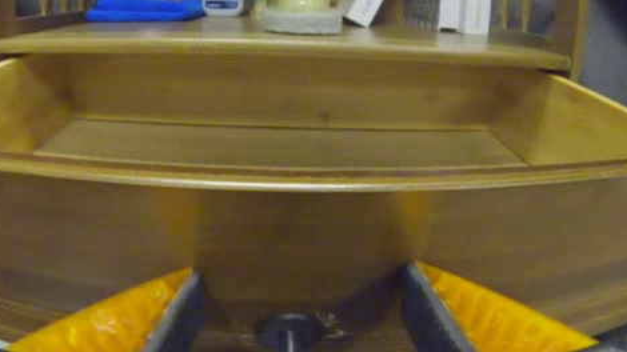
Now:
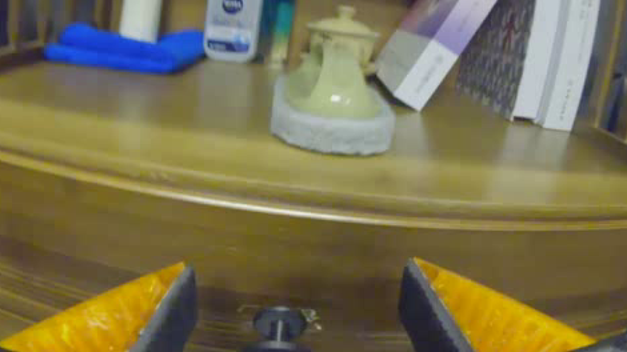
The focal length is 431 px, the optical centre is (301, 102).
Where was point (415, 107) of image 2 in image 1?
[363, 24]
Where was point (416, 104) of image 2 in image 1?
[364, 22]
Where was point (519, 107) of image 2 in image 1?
[442, 21]
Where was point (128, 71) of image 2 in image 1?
[152, 22]
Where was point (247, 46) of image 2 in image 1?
[236, 2]
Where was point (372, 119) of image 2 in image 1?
[329, 17]
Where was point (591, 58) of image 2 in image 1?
out of view
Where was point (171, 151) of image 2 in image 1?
[210, 37]
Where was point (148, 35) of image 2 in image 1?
out of view
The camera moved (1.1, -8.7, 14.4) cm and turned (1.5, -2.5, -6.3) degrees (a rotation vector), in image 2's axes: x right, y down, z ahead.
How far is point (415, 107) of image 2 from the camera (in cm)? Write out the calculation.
In image 1: (363, 24)
Lens distortion: too large to triangulate
Depth ≈ 35.3 cm
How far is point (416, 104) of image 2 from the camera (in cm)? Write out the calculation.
In image 1: (364, 22)
Lens distortion: too large to triangulate
Depth ≈ 35.2 cm
